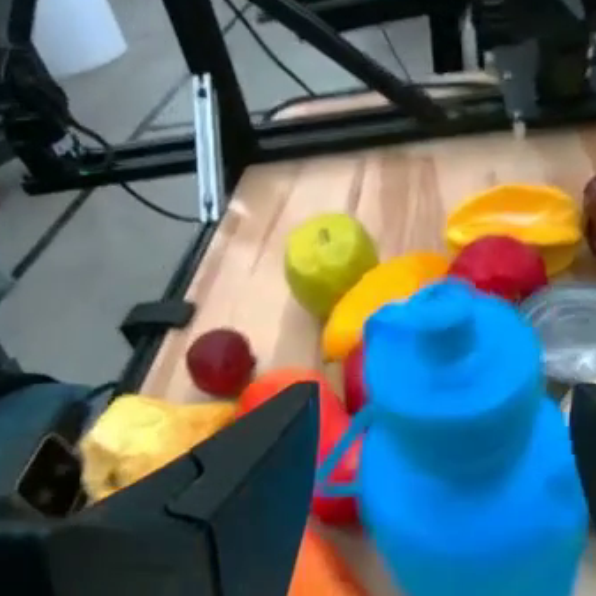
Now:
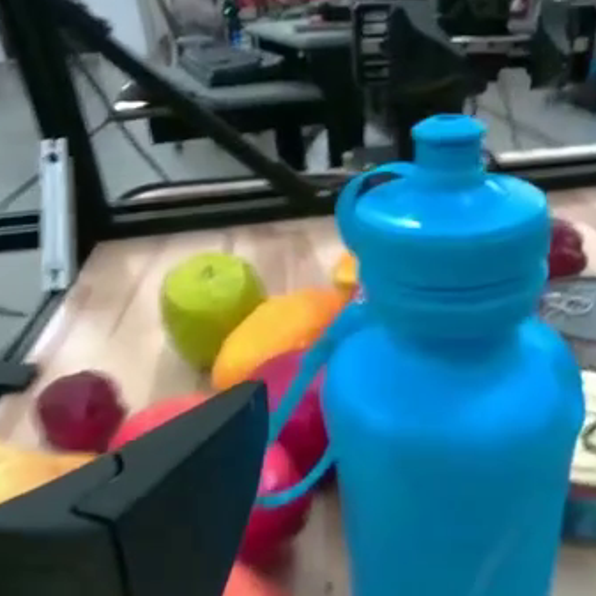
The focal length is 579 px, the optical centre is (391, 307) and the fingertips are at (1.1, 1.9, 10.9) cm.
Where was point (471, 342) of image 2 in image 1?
[476, 475]
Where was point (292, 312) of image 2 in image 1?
[398, 282]
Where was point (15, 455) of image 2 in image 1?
[166, 416]
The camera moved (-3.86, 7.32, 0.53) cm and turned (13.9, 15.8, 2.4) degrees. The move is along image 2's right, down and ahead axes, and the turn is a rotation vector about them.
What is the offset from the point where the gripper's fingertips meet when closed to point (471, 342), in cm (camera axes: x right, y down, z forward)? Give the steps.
Same point in image 1: (476, 475)
Lens distortion: small
With the camera's turn undone = (476, 475) rotated by (-13.9, -15.8, -2.4) degrees = (326, 641)
Disparity in y = 641 - 342 = 299 px
Pixels from centre = 641 - 307 = 334 px
Depth = (focal length * move down - pixels from centre * move ahead) / disparity = (579 * 7.32 - 334 * 0.53) / 299 = (4238.28 - 177.02) / 299 = 4061.26 / 299 = 13.6 cm
Right of the camera = (x - centre x) * depth / focal length = (471 - 391) * 13.6 / 579 = 1.9 cm
Down from the camera = (y - centre y) * depth / focal length = (342 - 307) * 13.6 / 579 = 0.8 cm
Offset = (right, down, depth) - fingertips = (1.9, 0.8, 13.6) - (1.1, 1.9, 10.9) = (0.8, -1.1, 2.7) cm
Would closing now pinch that exact spot? no
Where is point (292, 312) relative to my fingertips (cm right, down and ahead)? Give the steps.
Same point in image 1: (398, 282)
Lens distortion: small
With the camera's turn undone = (398, 282) rotated by (-13.9, -15.8, -2.4) degrees = (234, 430)
Disparity in y = 430 - 312 = 118 px
Pixels from centre = 430 - 307 = 123 px
Depth = (focal length * move down - pixels from centre * move ahead) / disparity = (579 * 7.32 - 123 * 0.53) / 118 = (4238.28 - 65.19) / 118 = 4173.09 / 118 = 35.4 cm
Right of the camera = (x - centre x) * depth / focal length = (292 - 391) * 35.4 / 579 = -6.1 cm
Down from the camera = (y - centre y) * depth / focal length = (312 - 307) * 35.4 / 579 = 0.3 cm
Offset = (right, down, depth) - fingertips = (-6.1, 0.3, 35.4) - (1.1, 1.9, 10.9) = (-7.2, -1.6, 24.5) cm
Would closing now pinch that exact spot? no
